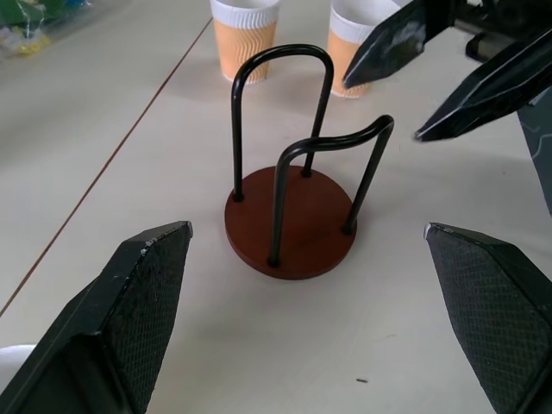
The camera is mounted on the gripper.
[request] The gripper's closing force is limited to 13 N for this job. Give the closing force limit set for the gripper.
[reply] 13 N
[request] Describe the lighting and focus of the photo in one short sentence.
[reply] The scene is evenly lit, and the image is slightly soft.
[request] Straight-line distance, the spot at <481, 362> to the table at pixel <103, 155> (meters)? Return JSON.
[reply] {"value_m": 0.297}
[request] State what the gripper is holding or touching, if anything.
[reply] nothing visible
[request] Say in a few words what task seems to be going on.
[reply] tabletop manipulation, exact task unclear
